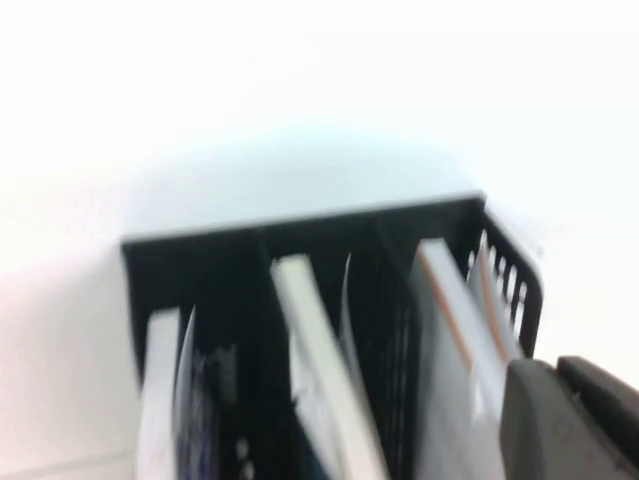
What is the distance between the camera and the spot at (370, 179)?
410 mm
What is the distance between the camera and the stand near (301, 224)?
410 mm
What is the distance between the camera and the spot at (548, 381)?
99 mm
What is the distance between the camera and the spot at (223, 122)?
357 mm
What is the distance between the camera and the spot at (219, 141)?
364 mm
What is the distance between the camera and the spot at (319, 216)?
416 mm
